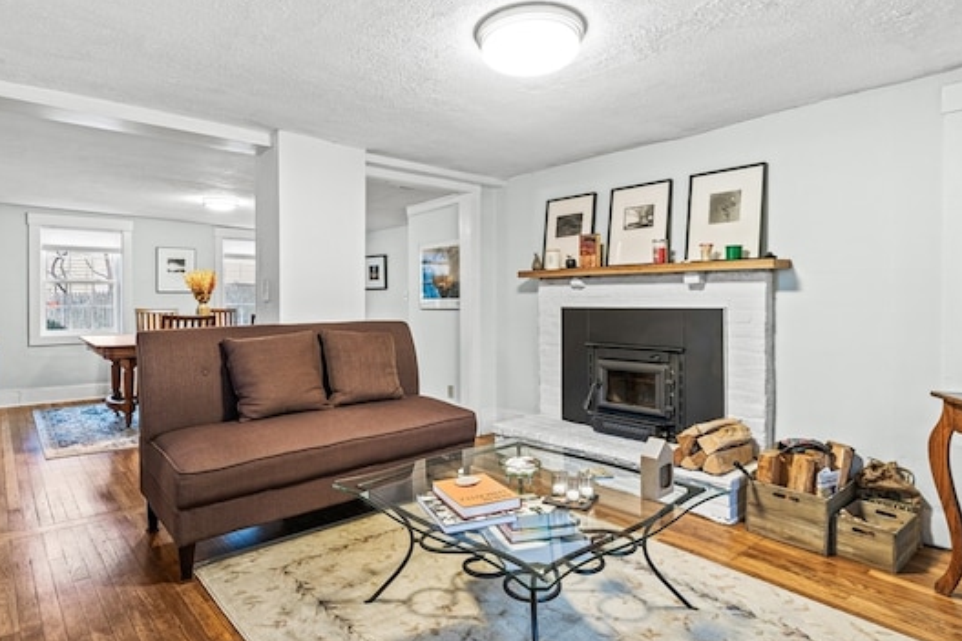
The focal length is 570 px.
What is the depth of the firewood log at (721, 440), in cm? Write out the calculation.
Opposite edges: (698, 446), (750, 429)
Real size ~ 29.5 cm
Size in the image = sqrt((750 - 698)**2 + (446 - 429)**2) = 55 px
Depth = focal length * real size / size in the image = 570 * 29.5 / 55 = 305.7 cm
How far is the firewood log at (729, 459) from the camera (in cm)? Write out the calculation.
Opposite edges: (701, 469), (756, 450)
Real size ~ 31.2 cm
Size in the image = sqrt((756 - 701)**2 + (469 - 450)**2) = 58 px
Depth = focal length * real size / size in the image = 570 * 31.2 / 58 = 306.6 cm
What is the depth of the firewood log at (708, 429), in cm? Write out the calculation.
Opposite edges: (677, 438), (735, 418)
Real size ~ 34.8 cm
Size in the image = sqrt((735 - 677)**2 + (438 - 418)**2) = 61 px
Depth = focal length * real size / size in the image = 570 * 34.8 / 61 = 325.2 cm
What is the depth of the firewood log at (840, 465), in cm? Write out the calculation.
Opposite edges: (833, 441), (839, 489)
Real size ~ 23.8 cm
Size in the image = sqrt((839 - 833)**2 + (489 - 441)**2) = 48 px
Depth = focal length * real size / size in the image = 570 * 23.8 / 48 = 282.6 cm
